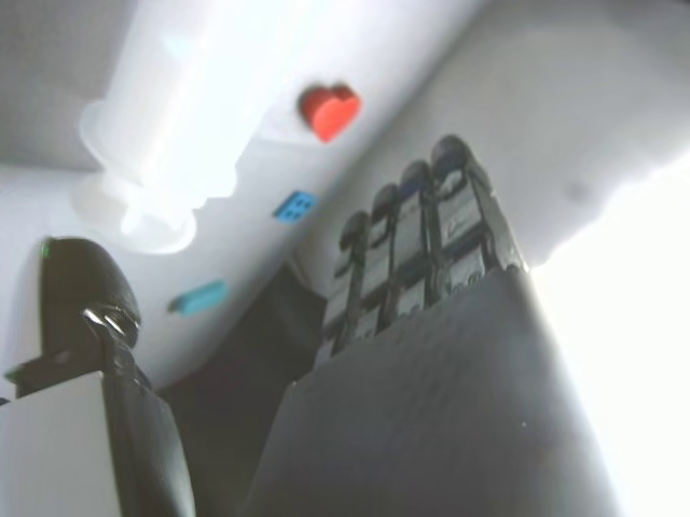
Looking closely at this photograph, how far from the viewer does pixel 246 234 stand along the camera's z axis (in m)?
0.430

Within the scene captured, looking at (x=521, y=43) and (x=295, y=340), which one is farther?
(x=295, y=340)

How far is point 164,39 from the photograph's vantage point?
0.515ft

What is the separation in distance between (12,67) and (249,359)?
63.4 centimetres

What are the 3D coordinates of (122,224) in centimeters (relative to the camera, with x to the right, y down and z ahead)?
(-14.5, -3.0, 20.8)

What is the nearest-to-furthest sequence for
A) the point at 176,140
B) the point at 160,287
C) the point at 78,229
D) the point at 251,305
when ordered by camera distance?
the point at 176,140
the point at 78,229
the point at 160,287
the point at 251,305

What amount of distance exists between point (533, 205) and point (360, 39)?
0.304 meters

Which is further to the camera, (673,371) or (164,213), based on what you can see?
(673,371)

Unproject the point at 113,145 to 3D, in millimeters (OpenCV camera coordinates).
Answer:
(-130, -66, 179)

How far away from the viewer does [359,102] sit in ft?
1.102

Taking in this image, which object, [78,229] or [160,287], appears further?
[160,287]

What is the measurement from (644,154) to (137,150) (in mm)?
504

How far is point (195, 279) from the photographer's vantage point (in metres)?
0.441

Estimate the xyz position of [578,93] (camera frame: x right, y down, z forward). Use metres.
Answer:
(0.247, -0.216, 0.417)

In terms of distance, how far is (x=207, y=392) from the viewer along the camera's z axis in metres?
0.722

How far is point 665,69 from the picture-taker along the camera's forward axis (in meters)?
0.392

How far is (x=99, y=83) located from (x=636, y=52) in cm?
52.0

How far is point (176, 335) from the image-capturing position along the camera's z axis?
53.6 centimetres

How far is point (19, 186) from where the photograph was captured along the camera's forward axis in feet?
0.667

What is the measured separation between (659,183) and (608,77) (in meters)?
0.139

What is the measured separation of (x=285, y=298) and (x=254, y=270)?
0.144 metres

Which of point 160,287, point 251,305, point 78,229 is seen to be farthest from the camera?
point 251,305

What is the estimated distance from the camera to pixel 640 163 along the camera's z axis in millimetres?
416
